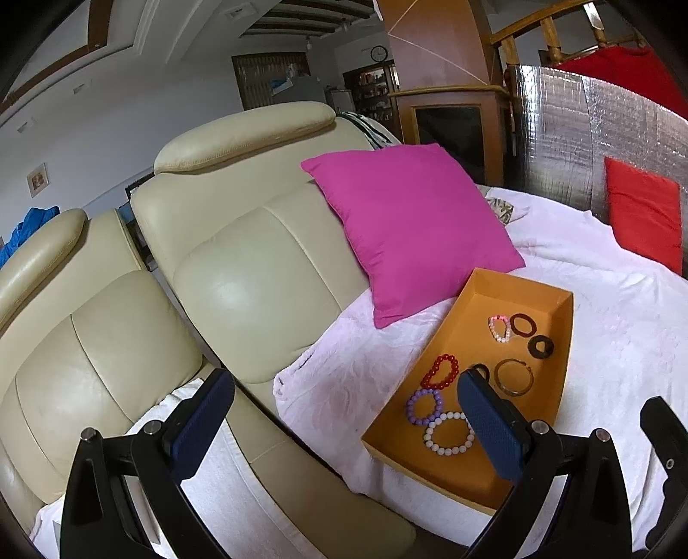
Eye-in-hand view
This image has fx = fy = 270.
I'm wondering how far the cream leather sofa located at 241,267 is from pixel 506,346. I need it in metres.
~0.46 m
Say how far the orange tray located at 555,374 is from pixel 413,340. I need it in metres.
~0.24 m
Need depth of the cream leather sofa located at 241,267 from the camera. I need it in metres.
~0.43 m
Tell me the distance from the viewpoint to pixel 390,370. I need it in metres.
~0.39 m
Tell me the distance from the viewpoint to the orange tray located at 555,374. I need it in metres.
~0.27 m
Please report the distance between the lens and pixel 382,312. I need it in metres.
~0.47 m
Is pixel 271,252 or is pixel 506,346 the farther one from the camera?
pixel 271,252
